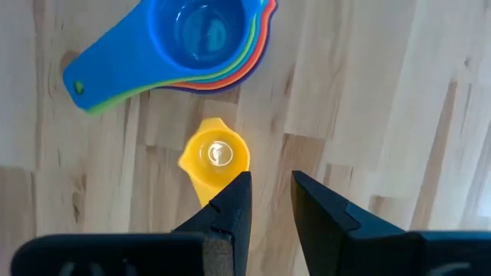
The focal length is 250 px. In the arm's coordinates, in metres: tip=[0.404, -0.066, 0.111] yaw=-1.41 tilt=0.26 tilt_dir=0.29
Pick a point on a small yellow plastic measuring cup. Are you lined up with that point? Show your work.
Small yellow plastic measuring cup: at (215, 157)
Spot straight below the gripper: (266, 145)
Offset right in the picture ≈ -0.044 m
Offset up in the picture ≈ -0.010 m
Picture right, in the arm's axes = (cos(yaw), sin(yaw)) = (cos(-1.41), sin(-1.41)) = (0.160, -0.987)
Picture up, in the arm's axes = (-sin(yaw), cos(yaw)) = (0.987, 0.160)
Move = offset right × picture right + offset up × picture up = -0.044 × (0.160, -0.987) + (-0.010) × (0.987, 0.160) = (-0.017, 0.042) m
Goal = tip + move = (0.404, -0.066) + (-0.017, 0.042) = (0.387, -0.024) m
Distance to move = √((-0.017)² + 0.042²) = 0.045 m
Lined up (within 0.02 m)? 0.045 ≥ 0.02, so no
